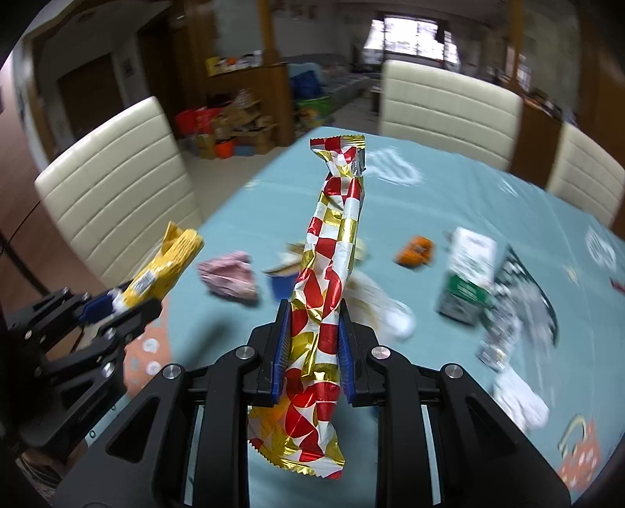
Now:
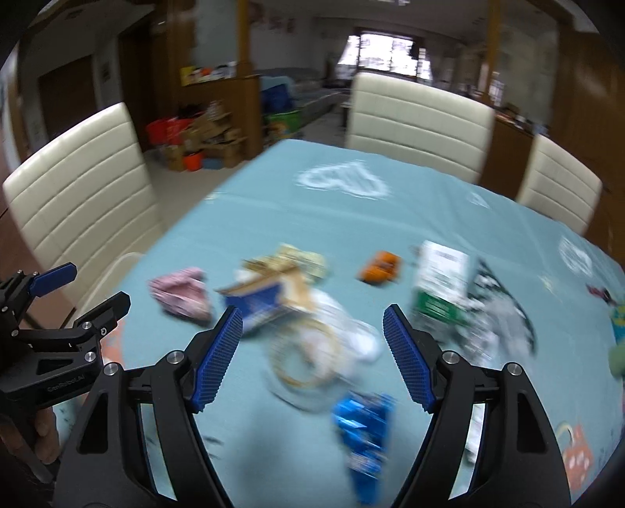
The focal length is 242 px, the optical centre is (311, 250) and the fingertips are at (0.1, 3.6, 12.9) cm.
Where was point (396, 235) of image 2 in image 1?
[430, 220]
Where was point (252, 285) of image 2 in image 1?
[296, 266]
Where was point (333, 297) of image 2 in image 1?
[372, 278]
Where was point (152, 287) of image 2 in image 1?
[200, 270]
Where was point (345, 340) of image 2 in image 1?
[383, 318]
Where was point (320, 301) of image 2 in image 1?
[360, 281]
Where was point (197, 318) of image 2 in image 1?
[243, 297]
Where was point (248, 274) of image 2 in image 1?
[293, 256]
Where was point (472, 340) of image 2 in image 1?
[498, 324]
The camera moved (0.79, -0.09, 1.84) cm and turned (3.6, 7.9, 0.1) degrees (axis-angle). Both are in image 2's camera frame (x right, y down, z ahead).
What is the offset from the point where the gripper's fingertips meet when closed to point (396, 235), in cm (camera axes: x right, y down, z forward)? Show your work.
Match in image 1: (430, 220)
Lens distortion: small
Corrected for the turn = (430, 220) rotated by (-3.6, -7.9, -0.1) degrees = (390, 236)
Disparity in x = 390 - 396 = -6 px, too small to triangulate
Estimated depth ≈ 32.1 cm
Right of the camera ≈ 11.8 cm
Down from the camera ≈ -2.2 cm
Offset = (right, down, depth) - fingertips = (11.8, -2.2, 32.1) - (0.1, 3.6, 12.9) = (11.7, -5.8, 19.2) cm
Between the fingers? no
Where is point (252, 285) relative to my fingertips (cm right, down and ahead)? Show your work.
Match in image 1: (296, 266)
Lens distortion: too large to triangulate
Estimated depth ≈ 21.2 cm
Right of the camera = (x - centre x) * depth / focal length = (252 - 311) * 21.2 / 242 = -5.2 cm
Down from the camera = (y - centre y) * depth / focal length = (285 - 250) * 21.2 / 242 = 3.1 cm
Offset = (right, down, depth) - fingertips = (-5.2, 3.1, 21.2) - (0.1, 3.6, 12.9) = (-5.3, -0.5, 8.3) cm
Between the fingers? no
